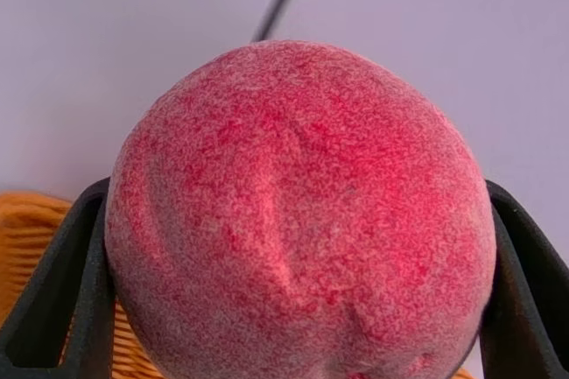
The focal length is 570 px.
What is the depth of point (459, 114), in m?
0.228
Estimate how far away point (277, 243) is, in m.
0.081
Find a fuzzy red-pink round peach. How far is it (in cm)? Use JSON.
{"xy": [301, 227], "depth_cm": 8.2}
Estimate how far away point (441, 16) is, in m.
0.201
